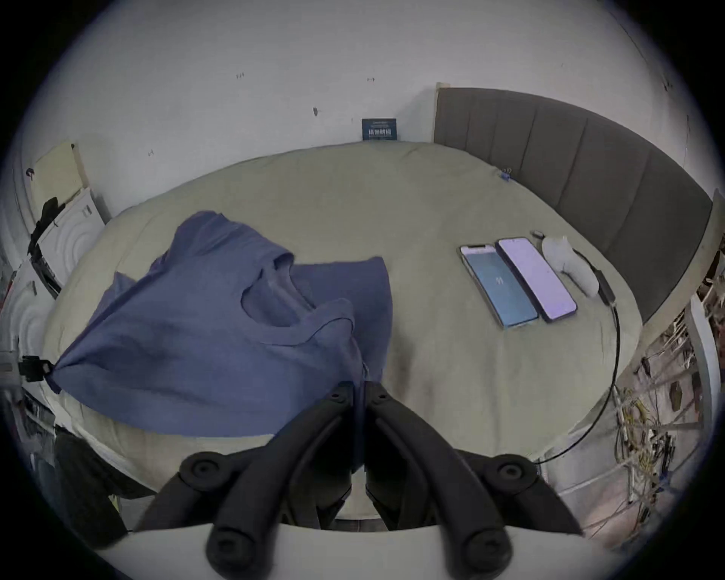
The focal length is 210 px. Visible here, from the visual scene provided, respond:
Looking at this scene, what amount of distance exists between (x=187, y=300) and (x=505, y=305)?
0.40 meters

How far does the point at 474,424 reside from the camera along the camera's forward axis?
0.15 m

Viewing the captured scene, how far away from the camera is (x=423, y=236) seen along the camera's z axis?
31.7 centimetres

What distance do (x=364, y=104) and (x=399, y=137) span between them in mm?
249

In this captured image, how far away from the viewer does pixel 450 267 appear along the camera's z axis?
0.28 metres

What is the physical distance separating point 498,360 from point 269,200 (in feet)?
1.68

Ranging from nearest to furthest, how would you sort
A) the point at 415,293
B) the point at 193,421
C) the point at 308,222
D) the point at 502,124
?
the point at 193,421 < the point at 415,293 < the point at 308,222 < the point at 502,124

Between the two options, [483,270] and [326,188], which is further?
[326,188]

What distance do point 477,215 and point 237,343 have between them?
1.393 feet

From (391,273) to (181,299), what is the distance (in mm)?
276

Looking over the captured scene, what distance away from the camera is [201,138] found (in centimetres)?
70.1

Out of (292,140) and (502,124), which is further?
(292,140)

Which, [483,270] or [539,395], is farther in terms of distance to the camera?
[483,270]

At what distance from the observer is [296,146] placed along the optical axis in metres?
0.88

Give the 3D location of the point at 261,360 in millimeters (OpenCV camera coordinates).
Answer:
(-90, 63, 171)

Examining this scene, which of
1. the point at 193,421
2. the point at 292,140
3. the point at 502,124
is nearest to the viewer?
the point at 193,421

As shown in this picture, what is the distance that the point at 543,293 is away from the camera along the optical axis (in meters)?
0.23

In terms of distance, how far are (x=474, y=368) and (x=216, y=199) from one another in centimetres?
68.6

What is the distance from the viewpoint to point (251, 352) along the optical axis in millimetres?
176

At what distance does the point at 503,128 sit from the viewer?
422 mm

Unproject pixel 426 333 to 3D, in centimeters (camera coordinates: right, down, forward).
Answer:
(6.7, 4.5, 21.4)

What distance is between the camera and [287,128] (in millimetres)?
806

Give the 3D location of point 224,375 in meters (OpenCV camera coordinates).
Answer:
(-0.132, 0.081, 0.167)
